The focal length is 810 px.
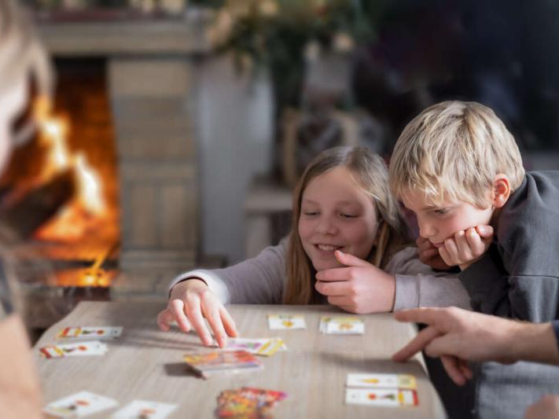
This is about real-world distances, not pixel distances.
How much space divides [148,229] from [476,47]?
5.65ft

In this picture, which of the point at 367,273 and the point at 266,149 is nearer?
the point at 367,273

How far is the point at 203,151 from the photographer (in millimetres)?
3957

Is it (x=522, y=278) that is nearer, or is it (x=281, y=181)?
(x=522, y=278)

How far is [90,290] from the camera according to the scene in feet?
11.2

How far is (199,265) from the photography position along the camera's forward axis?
384cm

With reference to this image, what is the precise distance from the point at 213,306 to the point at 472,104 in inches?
26.5

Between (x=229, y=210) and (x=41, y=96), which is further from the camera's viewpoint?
(x=229, y=210)

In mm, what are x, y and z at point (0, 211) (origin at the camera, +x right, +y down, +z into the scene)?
(-1354, 11, 3934)

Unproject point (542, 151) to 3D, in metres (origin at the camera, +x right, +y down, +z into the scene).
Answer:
(1.24, -0.27, 3.86)

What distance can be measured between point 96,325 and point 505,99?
272cm

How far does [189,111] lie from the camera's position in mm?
3710

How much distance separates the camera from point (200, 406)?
1.14m

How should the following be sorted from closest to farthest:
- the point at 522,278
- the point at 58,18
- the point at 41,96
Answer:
the point at 41,96 < the point at 522,278 < the point at 58,18

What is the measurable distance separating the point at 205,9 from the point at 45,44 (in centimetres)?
73

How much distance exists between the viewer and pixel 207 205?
4.01 m

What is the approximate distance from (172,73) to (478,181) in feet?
7.64

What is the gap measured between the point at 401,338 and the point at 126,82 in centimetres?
254

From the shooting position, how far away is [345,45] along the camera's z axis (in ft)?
12.2

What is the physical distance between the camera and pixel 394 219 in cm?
190

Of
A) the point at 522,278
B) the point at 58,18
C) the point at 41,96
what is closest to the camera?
the point at 41,96

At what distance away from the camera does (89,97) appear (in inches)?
161

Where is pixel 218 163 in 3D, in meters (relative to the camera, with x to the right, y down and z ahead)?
(-0.30, -0.22, 3.98)
